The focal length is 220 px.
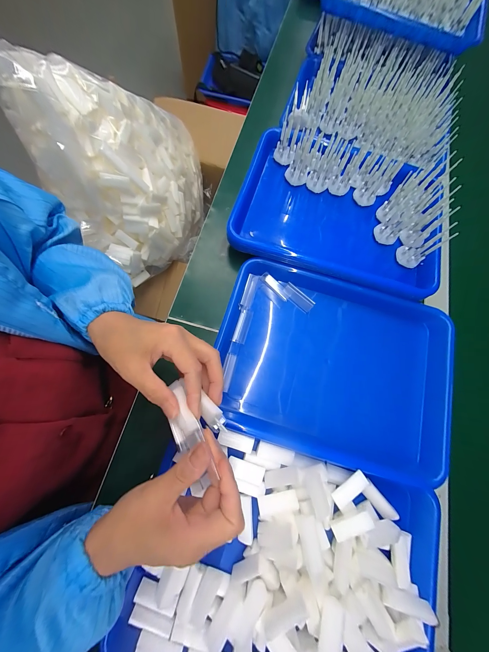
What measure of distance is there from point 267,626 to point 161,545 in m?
0.16

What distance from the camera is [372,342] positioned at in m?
0.36

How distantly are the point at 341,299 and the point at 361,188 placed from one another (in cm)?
19.9

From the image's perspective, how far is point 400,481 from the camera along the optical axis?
0.28 m

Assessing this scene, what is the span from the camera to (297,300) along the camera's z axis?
35.9 cm

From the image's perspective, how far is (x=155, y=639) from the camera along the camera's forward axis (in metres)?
0.23

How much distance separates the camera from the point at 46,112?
30.6cm

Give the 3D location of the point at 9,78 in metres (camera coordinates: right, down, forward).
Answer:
(-0.282, -0.296, 0.270)

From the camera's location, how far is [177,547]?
16.9cm

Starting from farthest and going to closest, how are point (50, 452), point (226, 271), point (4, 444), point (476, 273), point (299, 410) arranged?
point (476, 273) > point (226, 271) > point (299, 410) > point (50, 452) > point (4, 444)

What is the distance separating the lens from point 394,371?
34.9 centimetres

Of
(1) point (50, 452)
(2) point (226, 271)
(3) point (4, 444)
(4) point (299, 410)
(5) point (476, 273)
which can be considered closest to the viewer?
(3) point (4, 444)

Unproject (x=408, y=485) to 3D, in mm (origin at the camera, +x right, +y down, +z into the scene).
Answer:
(201, 195, 275)

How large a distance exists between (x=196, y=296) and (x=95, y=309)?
0.18 metres

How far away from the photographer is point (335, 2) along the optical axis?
436 mm

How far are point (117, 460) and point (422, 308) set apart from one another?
48.1cm

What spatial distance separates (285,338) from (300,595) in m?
0.28

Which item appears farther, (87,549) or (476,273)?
(476,273)

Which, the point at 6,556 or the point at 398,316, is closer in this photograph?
the point at 6,556

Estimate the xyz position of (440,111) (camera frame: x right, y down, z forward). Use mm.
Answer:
(360, -395, 414)

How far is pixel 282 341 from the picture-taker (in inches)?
13.80

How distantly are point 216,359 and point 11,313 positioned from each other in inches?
6.59

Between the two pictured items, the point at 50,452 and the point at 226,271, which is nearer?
the point at 50,452
